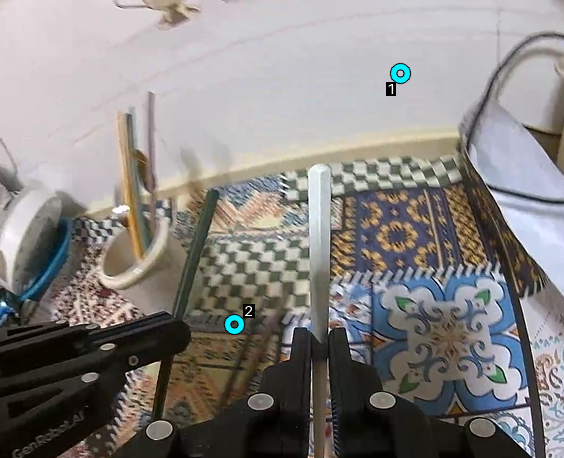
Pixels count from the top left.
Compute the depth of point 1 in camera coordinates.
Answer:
About 12.2in
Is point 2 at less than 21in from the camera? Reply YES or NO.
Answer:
YES
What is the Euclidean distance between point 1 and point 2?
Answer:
About 12.5in
